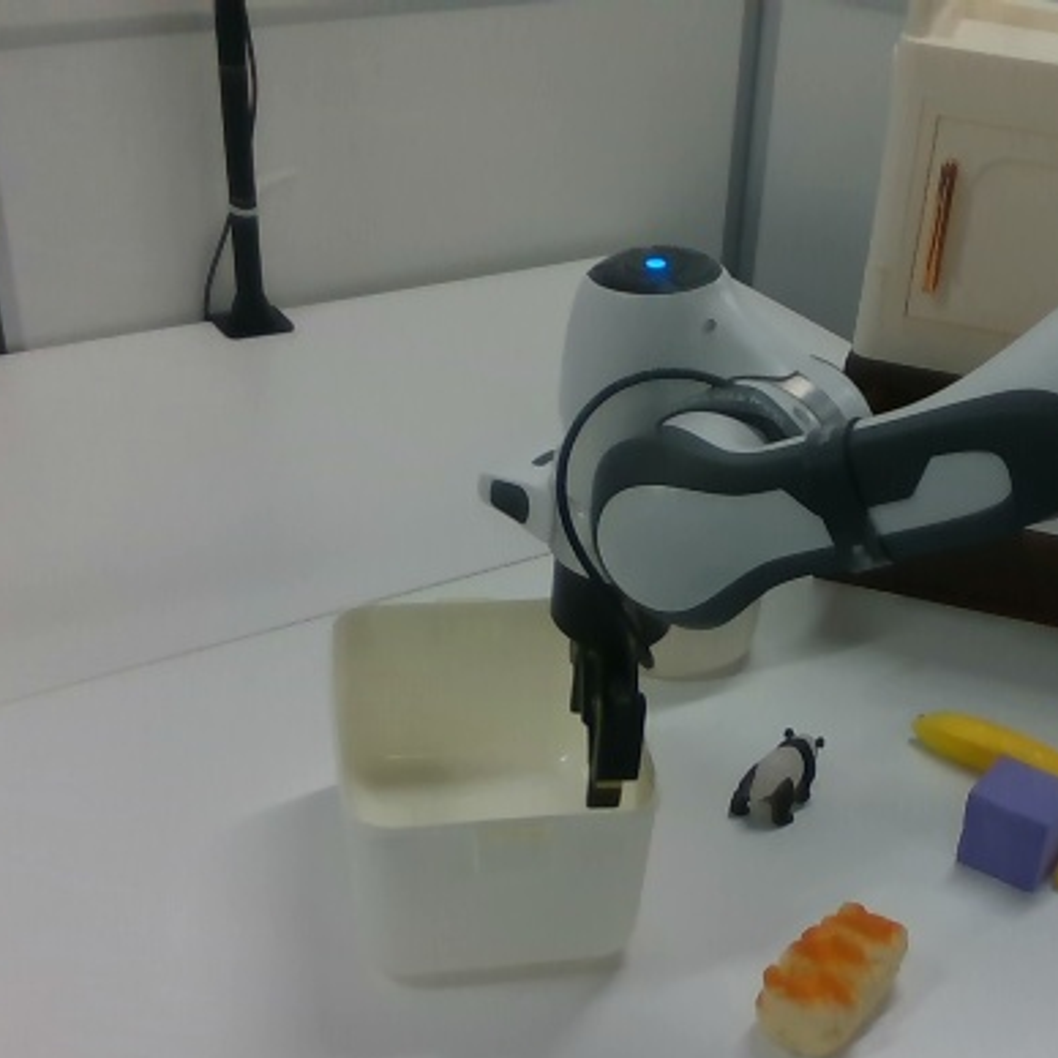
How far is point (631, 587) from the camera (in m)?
0.797
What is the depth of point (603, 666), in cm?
97.9
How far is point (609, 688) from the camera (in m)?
0.981
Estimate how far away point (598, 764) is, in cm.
97.9
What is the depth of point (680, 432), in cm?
79.1
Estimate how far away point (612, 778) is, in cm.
98.7
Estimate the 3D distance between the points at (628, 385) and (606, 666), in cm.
19.2
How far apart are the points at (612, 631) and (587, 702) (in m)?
0.059
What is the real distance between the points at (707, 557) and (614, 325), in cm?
14.7
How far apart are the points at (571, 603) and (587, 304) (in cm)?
18.8
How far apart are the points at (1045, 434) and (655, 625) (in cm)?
33.9
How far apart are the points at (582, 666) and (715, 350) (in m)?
0.238
